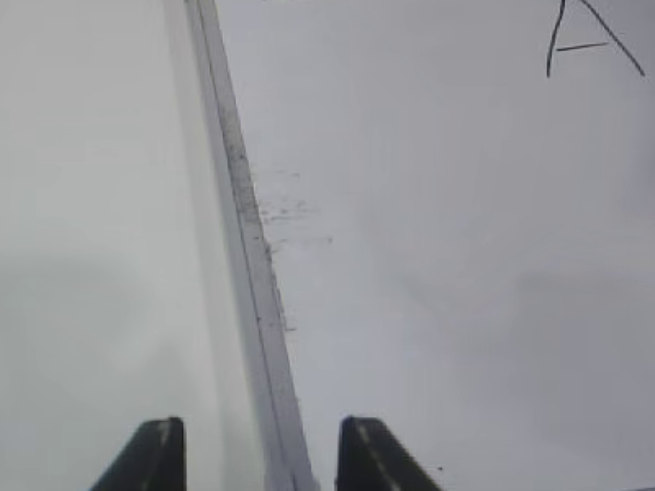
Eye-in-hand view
From the tips of the fingers, how far is it to the white board near <516, 233>? (in cm) 31.3 centimetres
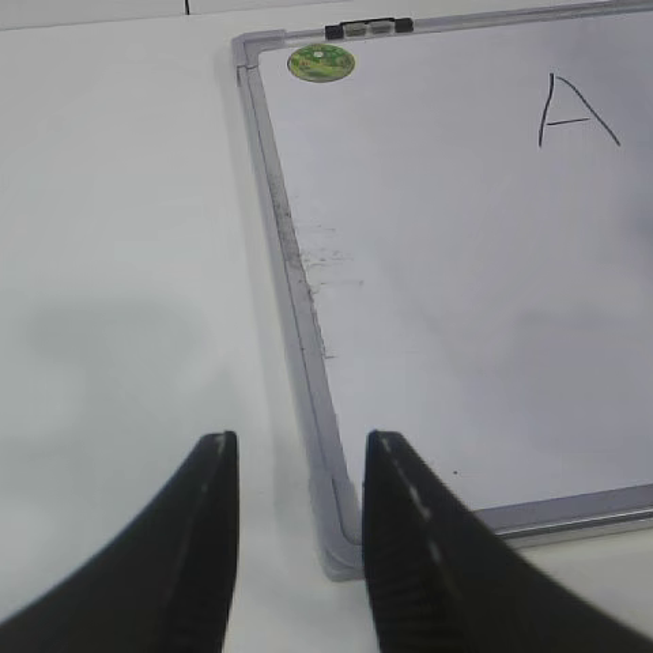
From the tips of the fingers, how far is it to the white board near <513, 261>? (in cm) 32.4 centimetres
